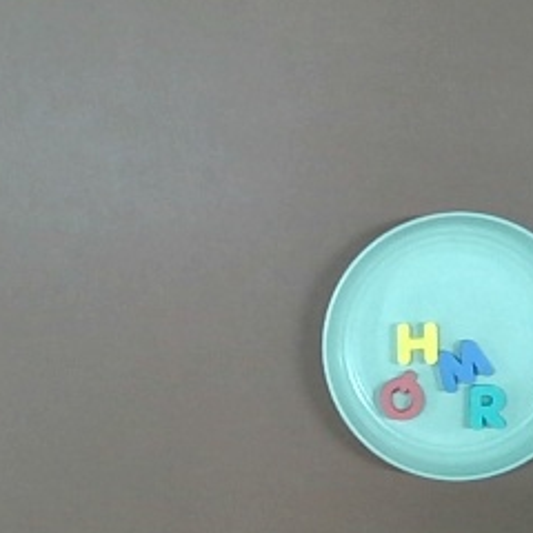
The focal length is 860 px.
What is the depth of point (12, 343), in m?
0.66
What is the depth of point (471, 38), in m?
0.64
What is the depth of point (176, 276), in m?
0.66
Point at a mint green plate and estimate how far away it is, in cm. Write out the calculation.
Location: (489, 274)
Opposite edges: (458, 212), (458, 480)
Apparent span = 480 - 212 = 268 px
Actual span ~ 20.0 cm
Distance = focal length * actual span / apparent span = 860 * 20.0 / 268 = 64.2 cm
